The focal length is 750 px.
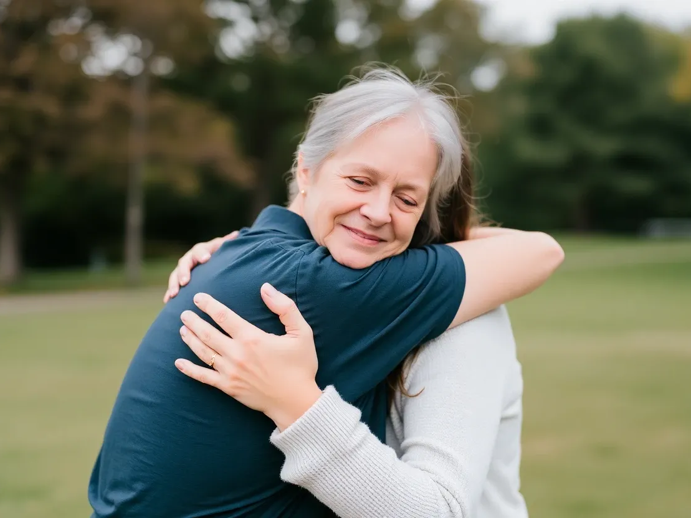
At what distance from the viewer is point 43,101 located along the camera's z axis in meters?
19.8

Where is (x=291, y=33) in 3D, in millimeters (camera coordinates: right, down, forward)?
(-2357, -9833, 32819)

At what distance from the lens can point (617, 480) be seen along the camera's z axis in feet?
16.9

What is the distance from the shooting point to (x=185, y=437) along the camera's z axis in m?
1.59

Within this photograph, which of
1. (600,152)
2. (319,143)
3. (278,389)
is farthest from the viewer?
(600,152)

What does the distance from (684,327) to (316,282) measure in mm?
12425

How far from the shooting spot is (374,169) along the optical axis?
1.77 meters

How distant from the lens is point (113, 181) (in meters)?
24.4

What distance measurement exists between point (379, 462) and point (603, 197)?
56.3 metres

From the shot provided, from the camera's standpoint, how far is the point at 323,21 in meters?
32.6

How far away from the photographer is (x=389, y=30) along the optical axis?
106 feet

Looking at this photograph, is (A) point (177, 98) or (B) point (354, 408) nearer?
(B) point (354, 408)

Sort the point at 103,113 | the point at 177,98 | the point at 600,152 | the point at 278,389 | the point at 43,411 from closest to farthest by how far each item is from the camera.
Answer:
the point at 278,389, the point at 43,411, the point at 103,113, the point at 177,98, the point at 600,152

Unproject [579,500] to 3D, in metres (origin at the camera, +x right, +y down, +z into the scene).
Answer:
(1.48, 1.54, 4.76)

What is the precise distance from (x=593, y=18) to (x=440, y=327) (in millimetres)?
59517

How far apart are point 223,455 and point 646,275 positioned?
24.3m

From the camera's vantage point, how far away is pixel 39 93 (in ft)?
66.5

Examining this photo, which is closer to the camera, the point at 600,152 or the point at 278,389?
the point at 278,389

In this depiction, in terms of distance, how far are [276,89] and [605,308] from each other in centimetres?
2035

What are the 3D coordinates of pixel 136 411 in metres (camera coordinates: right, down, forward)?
(-0.46, 0.33, 1.66)

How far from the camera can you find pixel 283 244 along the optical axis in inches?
67.3

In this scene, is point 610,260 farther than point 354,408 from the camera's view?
Yes

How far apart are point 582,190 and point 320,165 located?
176 ft
